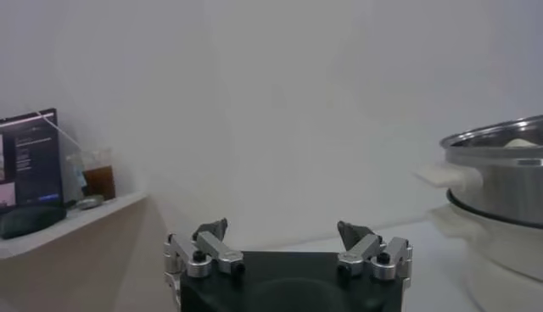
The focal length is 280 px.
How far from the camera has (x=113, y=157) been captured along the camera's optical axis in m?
0.73

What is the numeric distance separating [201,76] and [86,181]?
1.204 ft

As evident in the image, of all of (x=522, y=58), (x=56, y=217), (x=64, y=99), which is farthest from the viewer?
(x=64, y=99)

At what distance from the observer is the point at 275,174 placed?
2.255 ft

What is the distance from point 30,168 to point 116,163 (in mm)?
195

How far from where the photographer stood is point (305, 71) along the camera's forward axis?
65.3 cm

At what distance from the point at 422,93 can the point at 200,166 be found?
0.56 meters

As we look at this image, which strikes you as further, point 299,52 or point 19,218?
point 299,52

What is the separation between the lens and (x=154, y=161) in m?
0.72

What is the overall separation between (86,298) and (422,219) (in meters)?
0.93

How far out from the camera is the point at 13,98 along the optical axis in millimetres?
737

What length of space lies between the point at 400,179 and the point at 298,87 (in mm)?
324

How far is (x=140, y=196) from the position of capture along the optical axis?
2.282ft

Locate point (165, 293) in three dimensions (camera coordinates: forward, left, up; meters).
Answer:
(0.758, 0.295, -0.373)

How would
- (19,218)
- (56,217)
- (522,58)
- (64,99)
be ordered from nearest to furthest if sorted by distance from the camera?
(19,218)
(56,217)
(522,58)
(64,99)

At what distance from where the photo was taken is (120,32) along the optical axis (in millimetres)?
688

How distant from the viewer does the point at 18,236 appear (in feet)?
1.43

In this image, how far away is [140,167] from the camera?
722 mm

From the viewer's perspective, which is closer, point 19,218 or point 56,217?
point 19,218

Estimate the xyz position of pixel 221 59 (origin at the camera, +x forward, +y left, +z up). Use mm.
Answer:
(670, 123, 234)

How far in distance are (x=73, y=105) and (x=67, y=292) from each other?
530 mm

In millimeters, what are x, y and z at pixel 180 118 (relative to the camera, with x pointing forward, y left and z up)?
(696, 231, 97)

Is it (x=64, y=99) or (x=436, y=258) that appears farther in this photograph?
(x=64, y=99)
